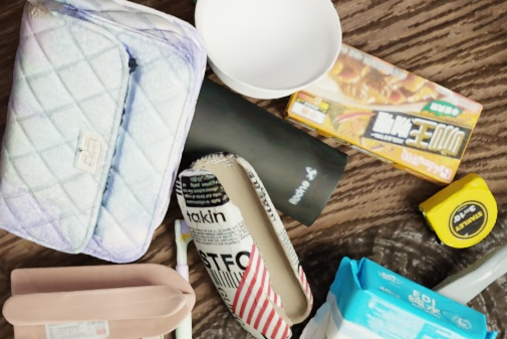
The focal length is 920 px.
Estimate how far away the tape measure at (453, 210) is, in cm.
78.0
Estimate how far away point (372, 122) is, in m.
0.770
